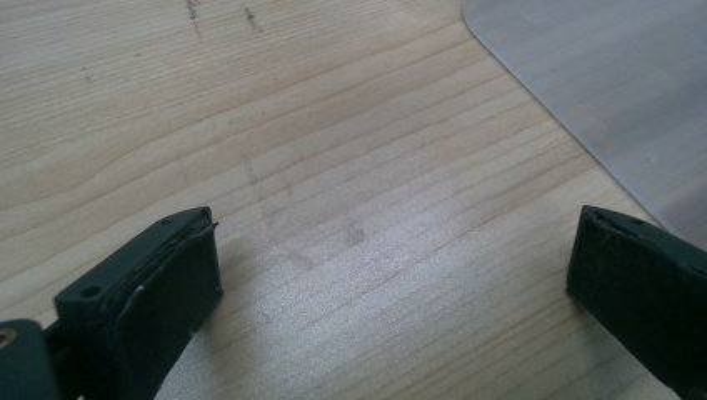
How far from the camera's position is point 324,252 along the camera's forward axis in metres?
0.10

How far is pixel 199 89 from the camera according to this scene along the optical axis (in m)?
0.13

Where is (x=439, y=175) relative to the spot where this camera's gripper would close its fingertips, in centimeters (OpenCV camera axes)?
(1.7, -1.5, 0.1)

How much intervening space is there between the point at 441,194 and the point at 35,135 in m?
0.14

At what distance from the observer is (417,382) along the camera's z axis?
0.09 meters

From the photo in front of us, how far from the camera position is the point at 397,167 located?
11.5 cm

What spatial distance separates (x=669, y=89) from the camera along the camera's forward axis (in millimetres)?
128

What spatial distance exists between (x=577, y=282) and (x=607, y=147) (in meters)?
0.05

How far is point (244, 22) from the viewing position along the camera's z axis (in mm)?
144

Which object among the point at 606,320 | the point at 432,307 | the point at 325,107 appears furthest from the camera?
the point at 325,107

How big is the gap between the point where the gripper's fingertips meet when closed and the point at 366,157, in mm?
22

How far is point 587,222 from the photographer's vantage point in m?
0.08

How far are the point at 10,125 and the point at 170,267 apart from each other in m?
0.10

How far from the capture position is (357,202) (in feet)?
0.36

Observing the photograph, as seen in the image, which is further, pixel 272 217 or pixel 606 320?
pixel 272 217

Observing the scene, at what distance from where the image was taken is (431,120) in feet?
0.40

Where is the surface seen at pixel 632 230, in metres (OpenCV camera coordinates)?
(0.054, 0.006, 0.070)

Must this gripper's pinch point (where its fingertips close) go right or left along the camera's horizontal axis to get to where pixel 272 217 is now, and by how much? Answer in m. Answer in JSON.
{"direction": "left", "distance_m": 0.034}

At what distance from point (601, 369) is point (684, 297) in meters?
0.04

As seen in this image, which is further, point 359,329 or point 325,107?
point 325,107

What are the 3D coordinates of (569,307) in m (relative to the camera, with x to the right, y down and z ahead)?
(0.058, 0.029, 0.097)

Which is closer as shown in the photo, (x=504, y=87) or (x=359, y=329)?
(x=359, y=329)

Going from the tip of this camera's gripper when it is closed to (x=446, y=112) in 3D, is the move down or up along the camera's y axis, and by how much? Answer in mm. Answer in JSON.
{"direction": "up", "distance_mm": 38}

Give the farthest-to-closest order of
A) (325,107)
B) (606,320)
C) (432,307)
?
(325,107) > (432,307) > (606,320)

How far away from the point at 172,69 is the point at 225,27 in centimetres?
2.7

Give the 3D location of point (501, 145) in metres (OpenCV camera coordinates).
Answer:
(0.048, -0.018, 0.119)

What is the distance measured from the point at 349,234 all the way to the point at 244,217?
0.03 meters
